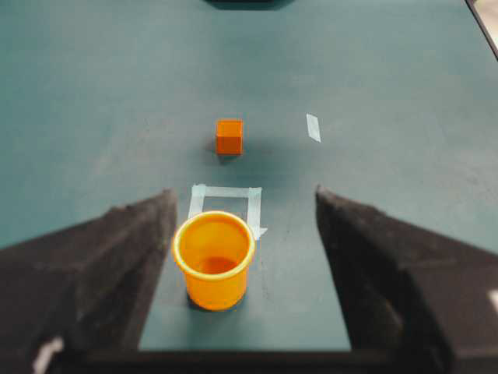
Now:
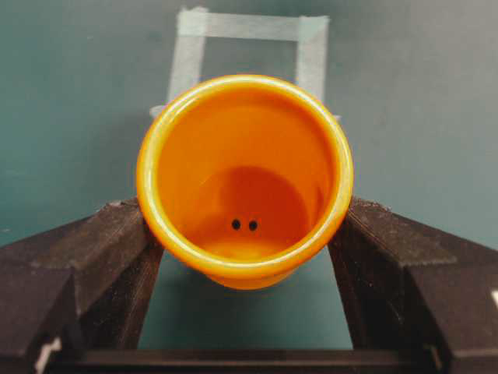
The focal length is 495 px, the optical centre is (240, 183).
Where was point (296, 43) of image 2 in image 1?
[247, 198]
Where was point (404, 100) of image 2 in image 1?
[296, 222]
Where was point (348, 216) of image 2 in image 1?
moved
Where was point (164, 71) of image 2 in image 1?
[185, 211]
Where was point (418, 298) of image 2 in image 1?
on the gripper
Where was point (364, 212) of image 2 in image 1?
on the gripper
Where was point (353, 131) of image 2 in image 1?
[273, 234]
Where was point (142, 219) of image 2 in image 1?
moved
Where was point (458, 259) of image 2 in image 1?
on the gripper
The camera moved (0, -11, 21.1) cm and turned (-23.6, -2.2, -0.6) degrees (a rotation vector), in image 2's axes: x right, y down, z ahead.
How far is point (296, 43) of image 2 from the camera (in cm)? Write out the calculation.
In image 1: (247, 198)
Lens distortion: small
Corrected for the turn = (247, 198) rotated by (23.6, 2.2, 0.6) degrees = (269, -16)
Disparity in y = -16 - 43 = -59 px
Pixels from centre = -16 - 183 = -199 px
Depth = (focal length * move down - pixels from centre * move ahead) / disparity = (495 * (-11) - (-199) * 21.1) / (-59) = (-5445 - (-4198.9)) / (-59) = -1246.1 / (-59) = 21.1 cm
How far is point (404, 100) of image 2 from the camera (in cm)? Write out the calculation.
In image 1: (296, 222)
Lens distortion: small
Corrected for the turn = (296, 222) rotated by (23.6, 2.2, 0.6) degrees = (320, 12)
Disparity in y = 12 - 100 = -88 px
Pixels from centre = 12 - 183 = -171 px
Depth = (focal length * move down - pixels from centre * move ahead) / disparity = (495 * (-11) - (-171) * 21.1) / (-88) = (-5445 - (-3608.1)) / (-88) = -1836.9 / (-88) = 20.9 cm
